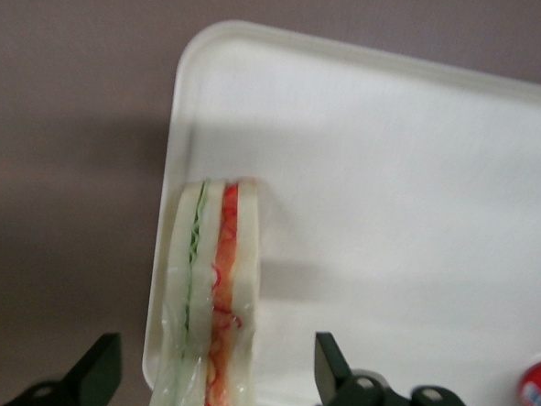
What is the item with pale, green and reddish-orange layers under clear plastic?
It looks like a sandwich in clear wrapping.
how much further is pixel (425, 149) than pixel (453, 397) from the cam
Report lengths in centimeters. Round it.
Estimated 12 centimetres.
What is the distance between pixel (425, 149) and pixel (446, 371), measured point to point in centimeters? Round it.
The distance is about 17 centimetres.
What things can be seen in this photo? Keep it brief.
Wrapped sandwich, white tray, two dark gripper fingers, part of a red object.
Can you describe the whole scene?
A white tray with rounded corners sits on a plain brownish surface, with a wrapped sandwich near its left edge. Two dark gripper fingers reach in from the bottom of the view. Part of a red object shows at the lower right edge, and most of the tray in view is empty.
How much is the distance from pixel (386, 101) to the tray @ (411, 207) in centimeters? Round it.
I get 7 centimetres.
